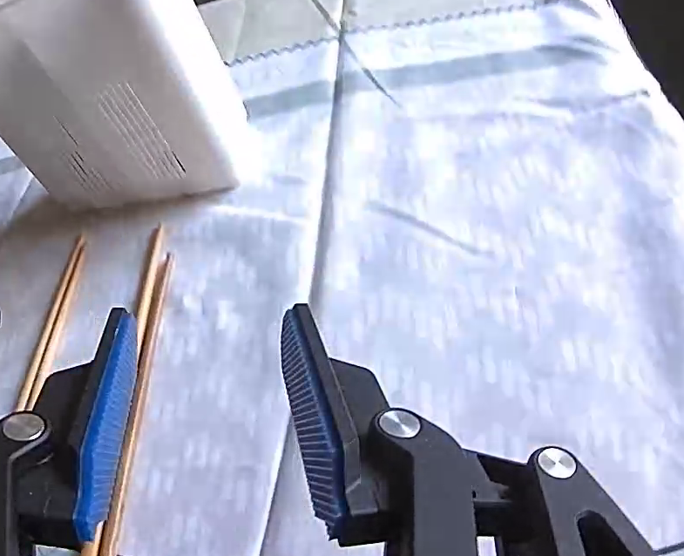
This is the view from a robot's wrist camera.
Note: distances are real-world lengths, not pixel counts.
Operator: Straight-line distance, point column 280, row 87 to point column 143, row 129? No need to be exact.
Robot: 12 centimeters
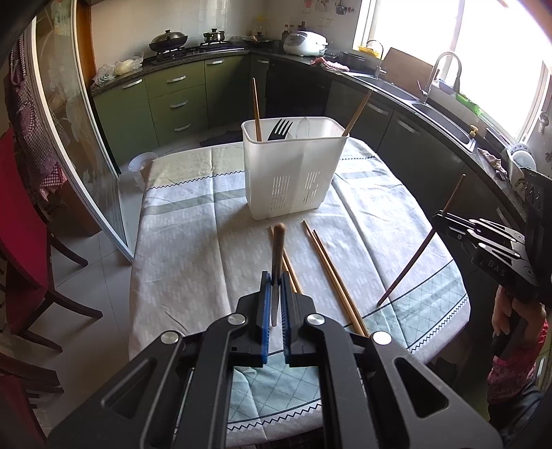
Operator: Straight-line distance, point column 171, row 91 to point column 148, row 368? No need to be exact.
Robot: 176 centimeters
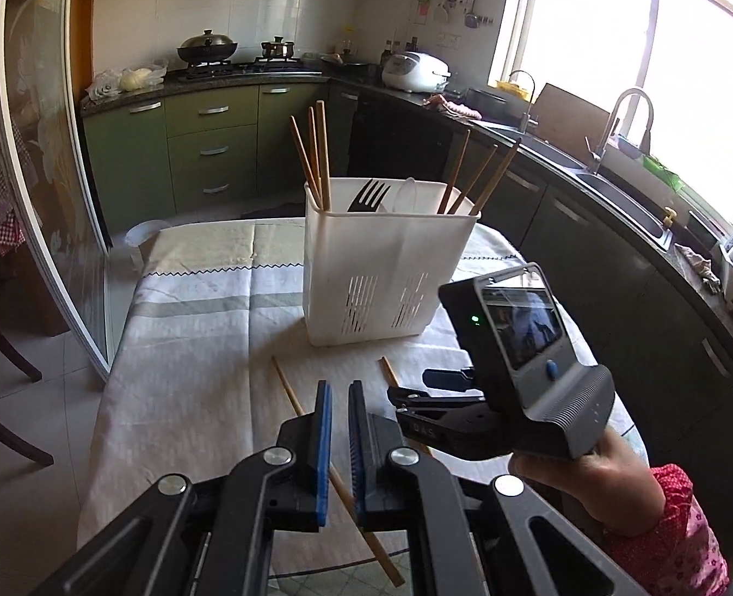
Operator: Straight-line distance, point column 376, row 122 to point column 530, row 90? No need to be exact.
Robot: 81 centimeters
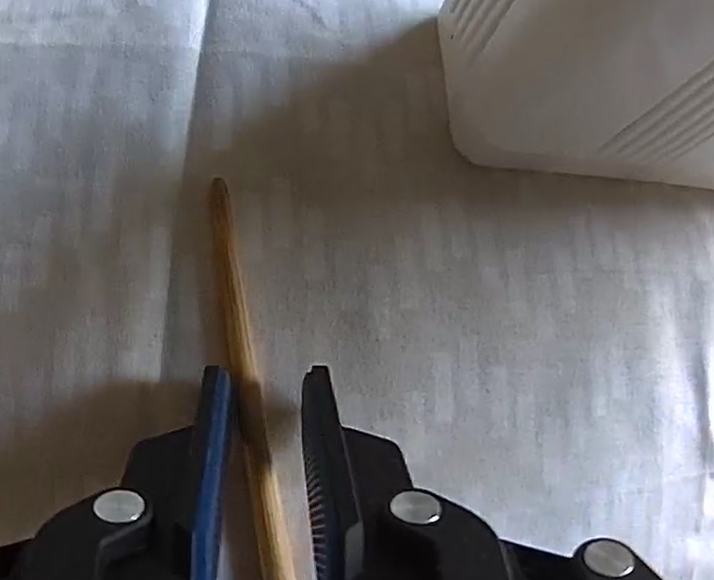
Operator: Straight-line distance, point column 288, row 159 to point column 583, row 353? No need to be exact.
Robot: 9 centimeters
